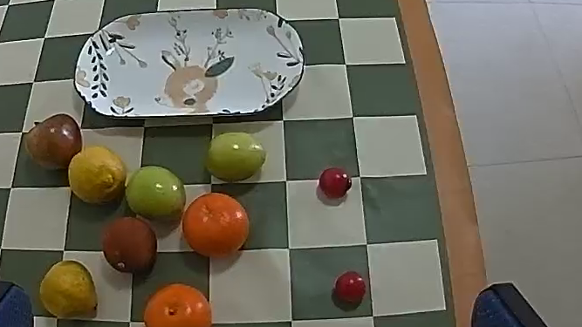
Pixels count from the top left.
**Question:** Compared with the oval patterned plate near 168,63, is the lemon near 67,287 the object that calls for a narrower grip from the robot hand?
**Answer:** yes

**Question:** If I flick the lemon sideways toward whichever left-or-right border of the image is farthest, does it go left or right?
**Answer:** right

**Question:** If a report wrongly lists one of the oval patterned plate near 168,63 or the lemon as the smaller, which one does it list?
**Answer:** the oval patterned plate

